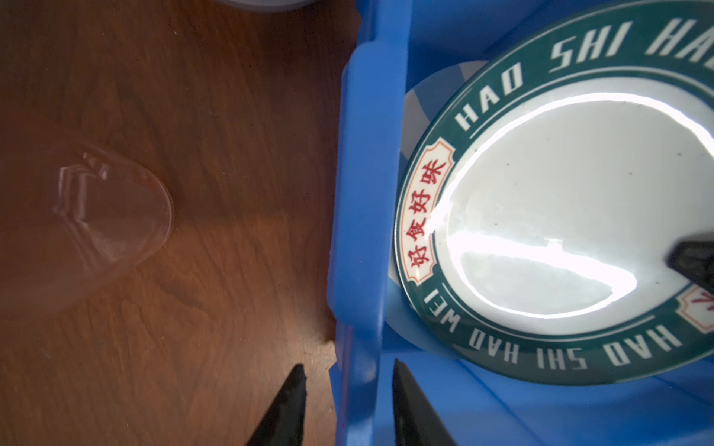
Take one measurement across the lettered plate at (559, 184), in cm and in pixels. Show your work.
True size: about 18.3 cm
Opposite edges: (554, 25), (554, 383)
Size in the image = 383 - 25 = 358 px
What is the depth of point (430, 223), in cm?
16.1
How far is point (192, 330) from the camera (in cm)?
16.7
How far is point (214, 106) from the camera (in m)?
0.158
